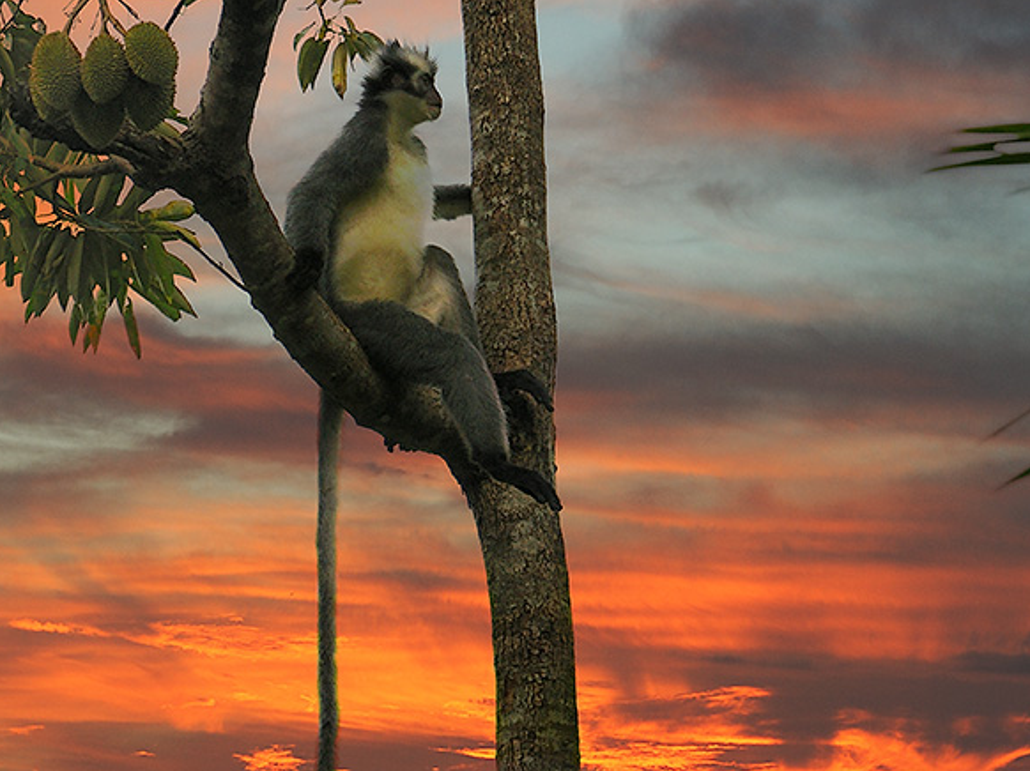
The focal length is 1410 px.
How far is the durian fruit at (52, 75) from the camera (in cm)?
432.8
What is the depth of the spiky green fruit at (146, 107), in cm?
435.5
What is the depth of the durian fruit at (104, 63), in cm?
425.4
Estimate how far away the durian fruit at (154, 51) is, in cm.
424.2
